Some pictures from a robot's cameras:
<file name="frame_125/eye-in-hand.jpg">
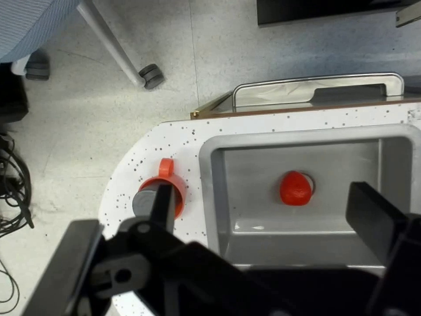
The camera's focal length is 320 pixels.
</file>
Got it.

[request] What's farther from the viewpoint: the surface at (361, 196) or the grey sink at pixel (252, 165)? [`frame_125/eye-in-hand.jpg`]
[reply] grey sink at pixel (252, 165)
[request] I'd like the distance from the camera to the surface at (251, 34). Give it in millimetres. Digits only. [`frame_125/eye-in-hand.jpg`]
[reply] 876
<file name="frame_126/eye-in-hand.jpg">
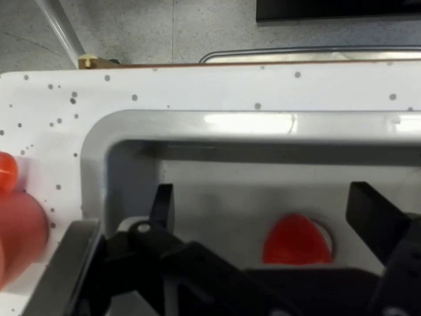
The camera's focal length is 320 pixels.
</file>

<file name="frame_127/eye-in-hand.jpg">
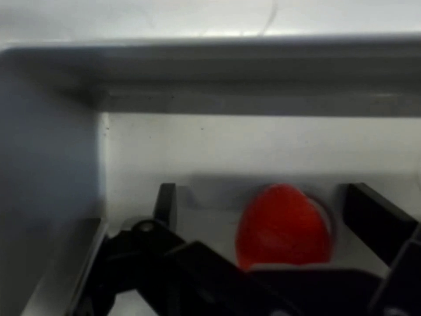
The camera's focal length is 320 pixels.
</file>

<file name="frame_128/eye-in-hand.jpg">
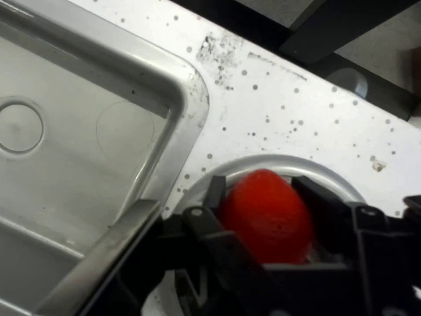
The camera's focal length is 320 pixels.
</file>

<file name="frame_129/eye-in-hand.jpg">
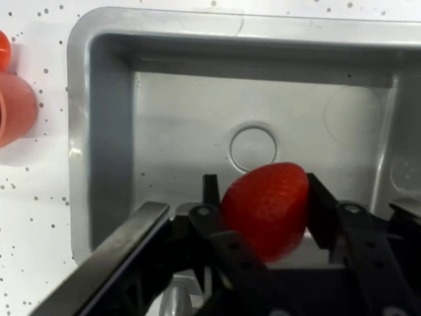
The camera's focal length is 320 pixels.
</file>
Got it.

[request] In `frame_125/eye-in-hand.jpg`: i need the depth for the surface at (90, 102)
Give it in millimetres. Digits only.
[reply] 999
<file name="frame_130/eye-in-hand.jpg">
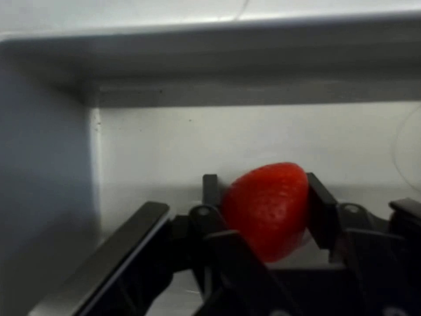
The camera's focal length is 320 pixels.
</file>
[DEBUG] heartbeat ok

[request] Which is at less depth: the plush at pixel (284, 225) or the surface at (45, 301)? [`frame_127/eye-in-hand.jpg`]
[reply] surface at (45, 301)
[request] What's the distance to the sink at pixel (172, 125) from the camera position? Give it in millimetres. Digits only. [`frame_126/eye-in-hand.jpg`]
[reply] 166
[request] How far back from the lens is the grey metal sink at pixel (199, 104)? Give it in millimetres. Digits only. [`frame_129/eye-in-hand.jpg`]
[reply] 272
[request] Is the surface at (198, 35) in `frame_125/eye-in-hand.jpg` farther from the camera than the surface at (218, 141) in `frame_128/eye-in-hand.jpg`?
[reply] Yes
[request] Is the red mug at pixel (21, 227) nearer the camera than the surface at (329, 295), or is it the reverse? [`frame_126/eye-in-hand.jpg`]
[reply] surface at (329, 295)
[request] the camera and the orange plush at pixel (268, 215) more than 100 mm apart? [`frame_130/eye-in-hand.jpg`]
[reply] Yes
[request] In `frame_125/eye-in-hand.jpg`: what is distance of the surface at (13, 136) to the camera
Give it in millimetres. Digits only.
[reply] 1079
